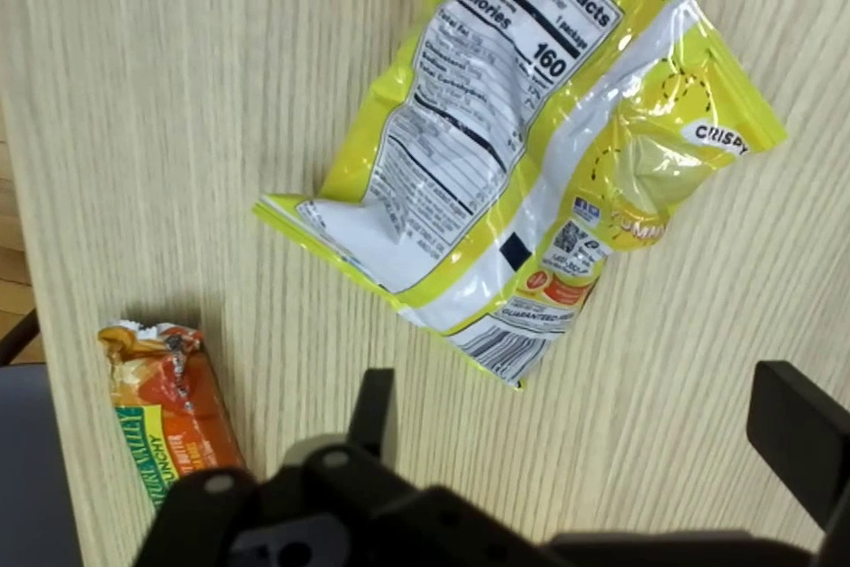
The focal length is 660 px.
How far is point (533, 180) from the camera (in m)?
0.207
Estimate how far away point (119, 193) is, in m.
0.267
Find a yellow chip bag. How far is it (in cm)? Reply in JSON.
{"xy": [558, 111], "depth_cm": 21.2}
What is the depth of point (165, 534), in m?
0.094
